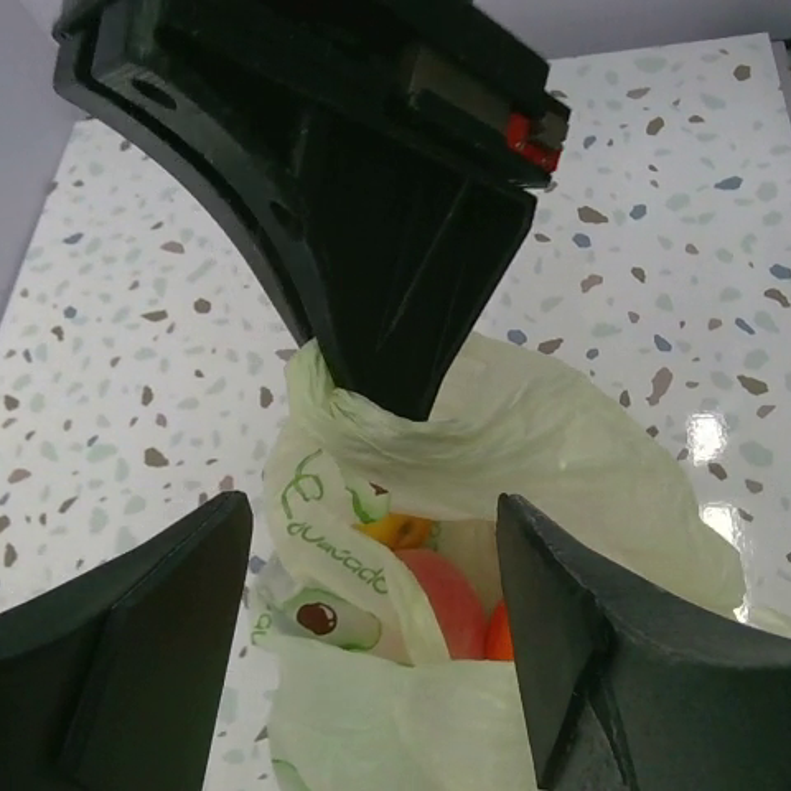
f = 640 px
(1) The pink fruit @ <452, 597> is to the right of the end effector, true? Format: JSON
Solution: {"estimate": true}
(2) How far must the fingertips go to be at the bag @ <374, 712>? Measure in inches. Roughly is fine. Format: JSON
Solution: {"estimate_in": 7}
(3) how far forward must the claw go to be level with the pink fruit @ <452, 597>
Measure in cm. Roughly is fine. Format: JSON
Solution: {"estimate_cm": 7}
